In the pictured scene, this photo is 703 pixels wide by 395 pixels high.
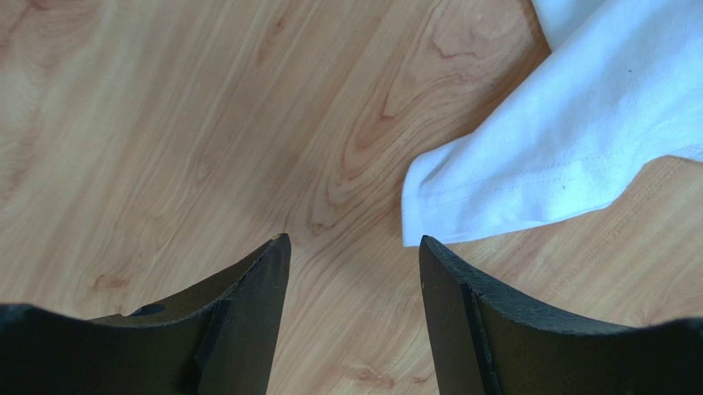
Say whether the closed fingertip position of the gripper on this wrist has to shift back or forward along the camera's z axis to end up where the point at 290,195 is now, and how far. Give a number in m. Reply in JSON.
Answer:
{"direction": "forward", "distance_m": 0.051}

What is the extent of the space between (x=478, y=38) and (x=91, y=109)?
204mm

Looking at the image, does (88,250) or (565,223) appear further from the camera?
(88,250)

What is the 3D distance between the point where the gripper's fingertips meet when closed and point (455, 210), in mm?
63

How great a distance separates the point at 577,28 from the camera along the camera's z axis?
0.147m

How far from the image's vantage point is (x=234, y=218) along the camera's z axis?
0.677 ft

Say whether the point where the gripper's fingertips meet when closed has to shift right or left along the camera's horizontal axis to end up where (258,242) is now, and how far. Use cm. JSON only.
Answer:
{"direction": "left", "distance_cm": 5.7}

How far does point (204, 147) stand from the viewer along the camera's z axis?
0.636 feet

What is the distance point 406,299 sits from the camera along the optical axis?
218 millimetres

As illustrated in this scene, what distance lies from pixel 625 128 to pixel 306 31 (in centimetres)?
14.4

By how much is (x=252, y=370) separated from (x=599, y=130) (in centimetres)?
15.2

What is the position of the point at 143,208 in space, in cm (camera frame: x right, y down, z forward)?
(-12.5, 0.4, 20.7)

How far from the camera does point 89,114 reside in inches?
7.52

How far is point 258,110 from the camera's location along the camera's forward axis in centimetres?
18.6

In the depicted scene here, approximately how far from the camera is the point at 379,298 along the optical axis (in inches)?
8.62

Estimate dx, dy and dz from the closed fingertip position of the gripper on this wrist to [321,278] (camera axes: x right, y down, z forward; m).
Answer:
(-0.020, 0.028, 0.067)

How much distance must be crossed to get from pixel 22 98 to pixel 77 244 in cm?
8.7

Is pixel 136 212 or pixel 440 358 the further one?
pixel 136 212

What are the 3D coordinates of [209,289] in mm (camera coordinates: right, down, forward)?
(-36, 22, 87)

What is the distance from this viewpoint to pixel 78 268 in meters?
0.223

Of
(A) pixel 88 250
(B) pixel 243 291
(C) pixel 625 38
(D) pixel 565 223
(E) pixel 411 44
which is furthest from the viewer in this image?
(A) pixel 88 250

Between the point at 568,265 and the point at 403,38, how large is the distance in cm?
15.7

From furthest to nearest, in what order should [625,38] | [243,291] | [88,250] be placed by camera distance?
[88,250]
[625,38]
[243,291]

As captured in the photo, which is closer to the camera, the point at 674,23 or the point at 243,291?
the point at 243,291

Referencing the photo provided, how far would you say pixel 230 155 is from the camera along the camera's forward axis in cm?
19.5

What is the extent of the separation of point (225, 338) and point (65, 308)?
0.755ft

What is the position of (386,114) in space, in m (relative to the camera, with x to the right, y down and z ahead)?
(0.015, -0.045, 0.184)
